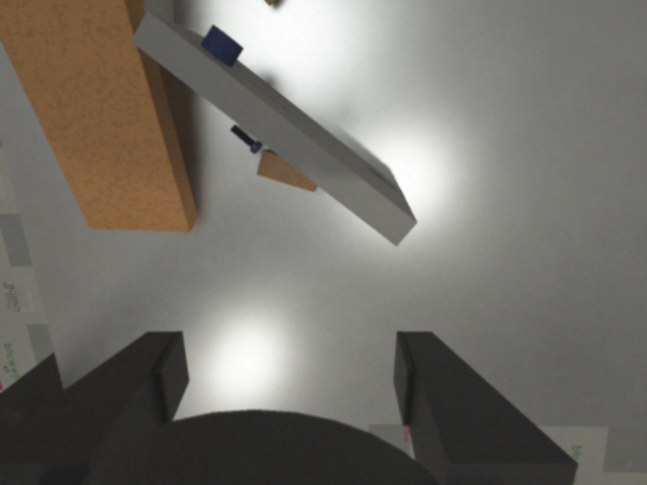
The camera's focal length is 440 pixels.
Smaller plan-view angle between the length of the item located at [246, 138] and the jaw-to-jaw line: 40 deg
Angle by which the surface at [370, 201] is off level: 0 deg
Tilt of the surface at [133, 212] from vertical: 65 deg
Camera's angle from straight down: 17 deg
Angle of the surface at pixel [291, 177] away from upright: 90 deg
